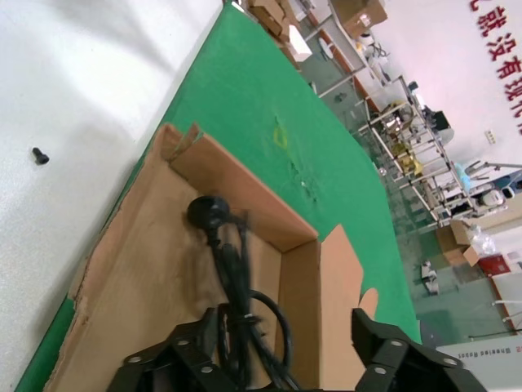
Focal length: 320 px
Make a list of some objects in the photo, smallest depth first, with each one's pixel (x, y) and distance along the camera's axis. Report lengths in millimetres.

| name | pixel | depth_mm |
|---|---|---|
| black screw | [42, 158] | 220 |
| open cardboard box | [148, 272] | 242 |
| brown cardboard box | [453, 240] | 4711 |
| clear plastic bag | [484, 244] | 4859 |
| metal frame cart | [450, 201] | 5002 |

